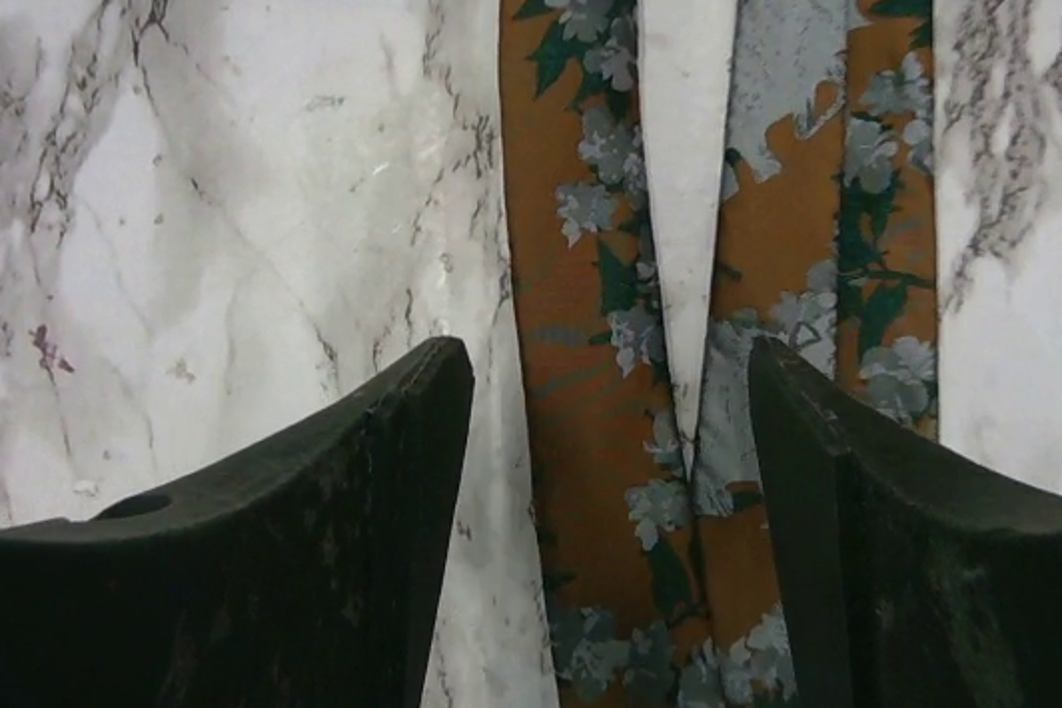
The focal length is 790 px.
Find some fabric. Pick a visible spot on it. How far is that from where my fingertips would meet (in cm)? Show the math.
Where the fingertips would meet: at (604, 357), depth ≈ 14.9 cm
Fabric: at (665, 623), depth ≈ 16.0 cm
Ahead = object depth - fingertip depth = 16.0 - 14.9 = 1.1 cm
Right of the fingertips ≈ 1.2 cm
Down from the fingertips ≈ 5.6 cm
Distance = sqrt(ahead^2 + right^2 + down^2) = sqrt(1.1^2 + 1.2^2 + 5.6^2) = 5.8 cm
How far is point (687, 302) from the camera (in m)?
0.17
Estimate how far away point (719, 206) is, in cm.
17.6
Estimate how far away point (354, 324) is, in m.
0.18
